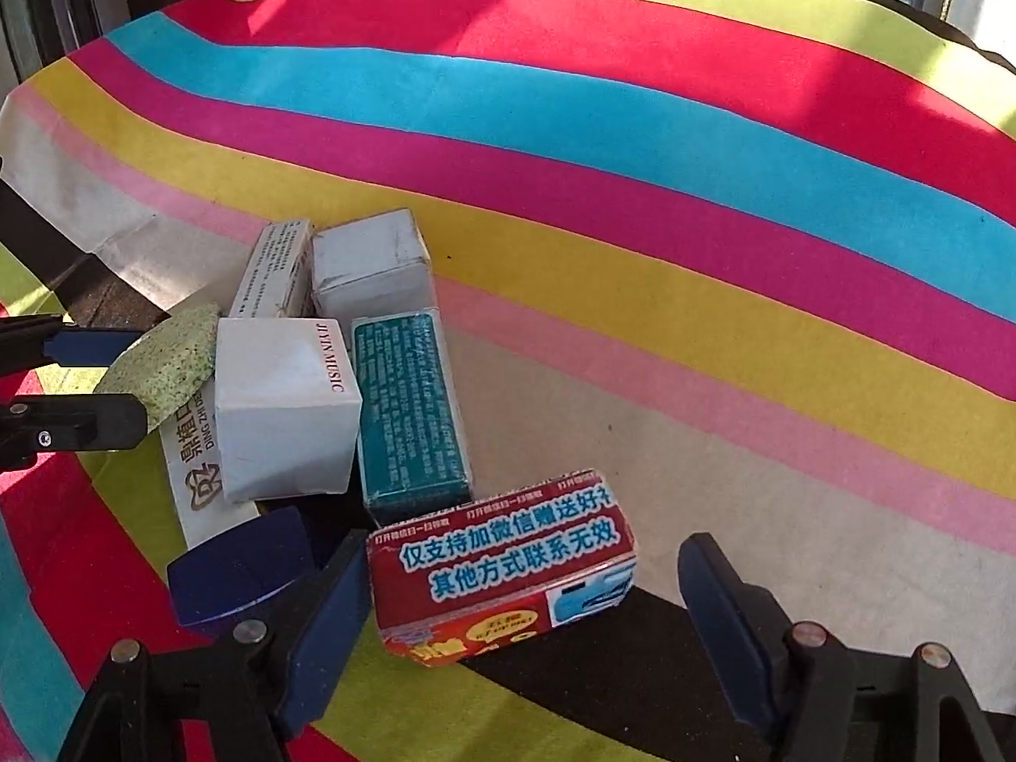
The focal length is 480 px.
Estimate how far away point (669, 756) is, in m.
0.103
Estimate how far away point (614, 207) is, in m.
0.209
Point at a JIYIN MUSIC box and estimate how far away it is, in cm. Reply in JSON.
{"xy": [282, 405], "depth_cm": 11.1}
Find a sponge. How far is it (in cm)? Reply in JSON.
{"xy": [173, 359], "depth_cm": 13.4}
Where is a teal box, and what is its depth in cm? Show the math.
Location: (407, 405)
Edges: (360, 422), (458, 407)
Size in the image = √((458 - 360)² + (422 - 407)²) = 99 px
True size ≈ 2.9 cm
Distance from the camera = focal length × true size / size in the image = 480 × 2.9 / 99 = 14.1 cm
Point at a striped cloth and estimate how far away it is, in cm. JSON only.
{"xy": [758, 234], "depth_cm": 19.0}
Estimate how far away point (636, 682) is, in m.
0.116
